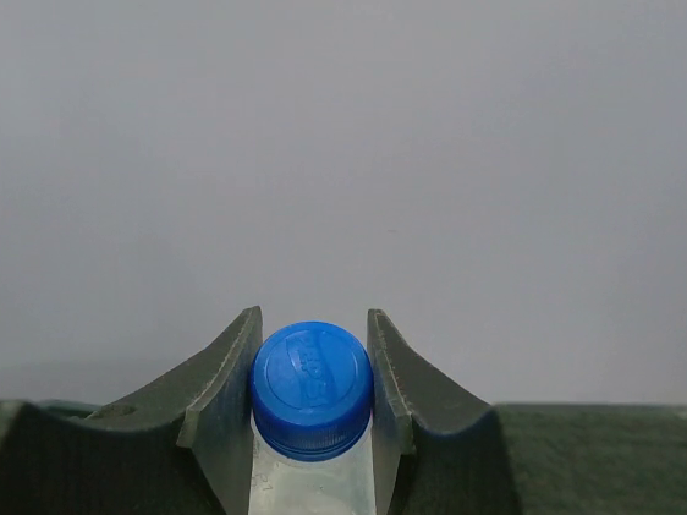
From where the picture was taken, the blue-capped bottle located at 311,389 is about 12 cm away.
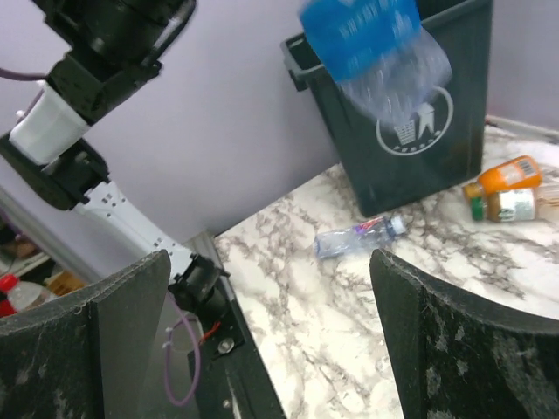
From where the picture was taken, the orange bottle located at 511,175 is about 59 cm away.
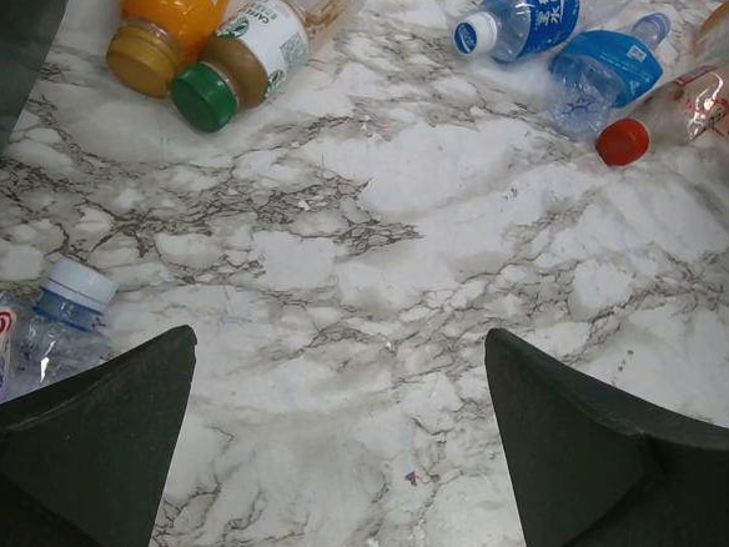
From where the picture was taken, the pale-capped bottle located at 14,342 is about 23 cm away.
